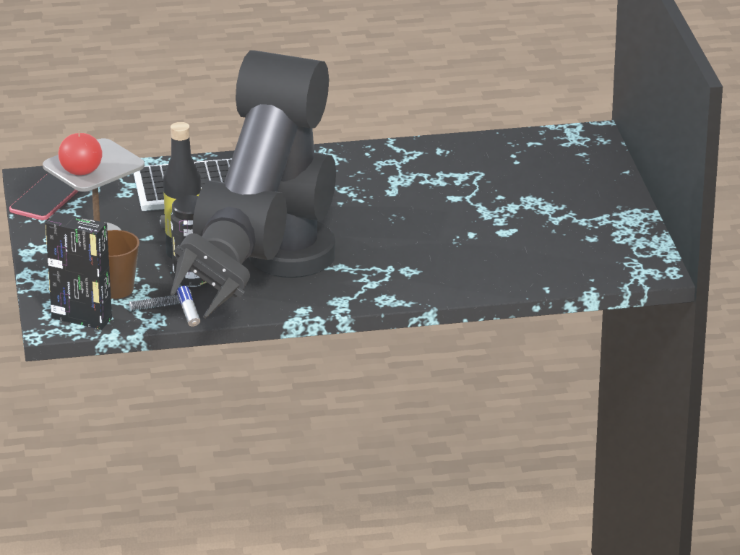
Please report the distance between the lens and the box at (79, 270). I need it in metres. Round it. 4.7 meters
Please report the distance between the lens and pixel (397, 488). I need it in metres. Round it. 6.0 meters
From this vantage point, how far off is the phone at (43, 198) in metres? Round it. 5.0 meters
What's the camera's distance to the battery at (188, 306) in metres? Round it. 4.4 meters
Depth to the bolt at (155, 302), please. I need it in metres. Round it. 4.7 meters
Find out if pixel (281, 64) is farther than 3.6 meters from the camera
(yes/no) yes
